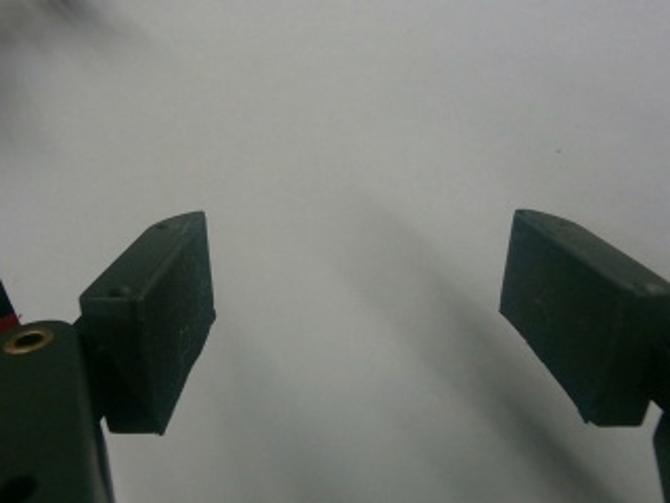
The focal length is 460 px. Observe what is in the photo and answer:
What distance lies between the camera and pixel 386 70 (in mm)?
189

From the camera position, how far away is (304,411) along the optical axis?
141mm

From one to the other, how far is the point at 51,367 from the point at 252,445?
3.60 inches

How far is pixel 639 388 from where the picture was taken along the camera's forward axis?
74 millimetres

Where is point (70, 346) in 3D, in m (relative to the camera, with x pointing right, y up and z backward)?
(-0.039, -0.014, -0.066)

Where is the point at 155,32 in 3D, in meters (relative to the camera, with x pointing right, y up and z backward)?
(-0.102, 0.125, -0.257)

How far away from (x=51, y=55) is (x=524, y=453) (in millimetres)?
334

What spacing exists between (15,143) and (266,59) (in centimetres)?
15.9

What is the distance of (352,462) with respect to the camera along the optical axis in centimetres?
13.0

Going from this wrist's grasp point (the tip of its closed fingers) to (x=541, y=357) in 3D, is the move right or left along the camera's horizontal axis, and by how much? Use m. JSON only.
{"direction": "right", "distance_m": 0.035}

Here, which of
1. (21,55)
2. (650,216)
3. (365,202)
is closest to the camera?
(650,216)

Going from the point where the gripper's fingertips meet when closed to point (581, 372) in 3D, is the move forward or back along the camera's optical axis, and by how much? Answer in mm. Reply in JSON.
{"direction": "back", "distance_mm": 32}

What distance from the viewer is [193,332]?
88 mm

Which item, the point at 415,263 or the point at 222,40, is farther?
the point at 222,40

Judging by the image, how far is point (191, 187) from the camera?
196mm

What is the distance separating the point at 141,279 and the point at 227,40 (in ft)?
0.65

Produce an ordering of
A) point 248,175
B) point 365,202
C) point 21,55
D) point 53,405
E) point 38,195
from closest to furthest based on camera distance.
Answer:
point 53,405
point 365,202
point 248,175
point 38,195
point 21,55

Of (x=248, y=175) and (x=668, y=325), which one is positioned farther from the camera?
(x=248, y=175)

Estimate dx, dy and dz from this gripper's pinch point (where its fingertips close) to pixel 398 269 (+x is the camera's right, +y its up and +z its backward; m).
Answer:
(0.014, 0.001, -0.038)

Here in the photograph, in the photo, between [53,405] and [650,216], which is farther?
[650,216]

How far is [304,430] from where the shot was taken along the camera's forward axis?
13.8 centimetres

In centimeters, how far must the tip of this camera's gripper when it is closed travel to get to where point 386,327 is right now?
3.7

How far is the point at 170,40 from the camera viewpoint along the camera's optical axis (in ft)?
0.81

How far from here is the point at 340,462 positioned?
13.1 cm

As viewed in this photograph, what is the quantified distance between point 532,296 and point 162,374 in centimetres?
7.2

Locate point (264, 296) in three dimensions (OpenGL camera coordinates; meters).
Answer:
(-0.025, -0.016, -0.163)

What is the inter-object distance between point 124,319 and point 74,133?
21.9 centimetres
